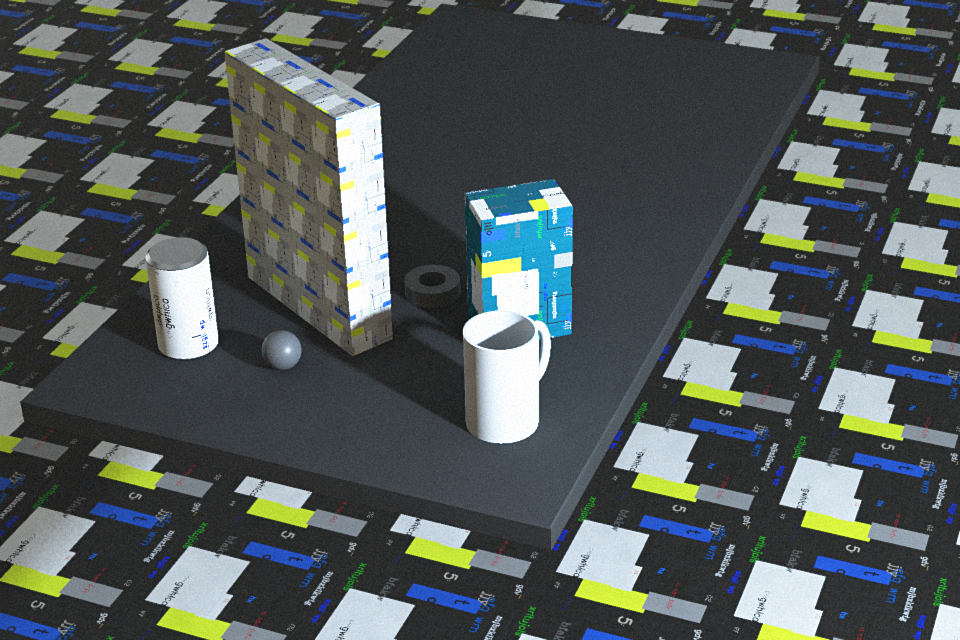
**Question:** How much length does the can have?
A. 39 centimeters B. 66 centimeters C. 13 centimeters D. 23 centimeters
**Answer:** C.

**Question:** How much jaw opening does the can require?
**Answer:** 6 centimeters

**Question:** Tell me the width of the roll of tape in the real world.
A. 2 centimeters B. 6 centimeters C. 4 centimeters
**Answer:** B.

**Question:** Estimate how far from the lens the roll of tape is.
A. 339 centimeters B. 200 centimeters C. 69 centimeters D. 118 centimeters
**Answer:** B.

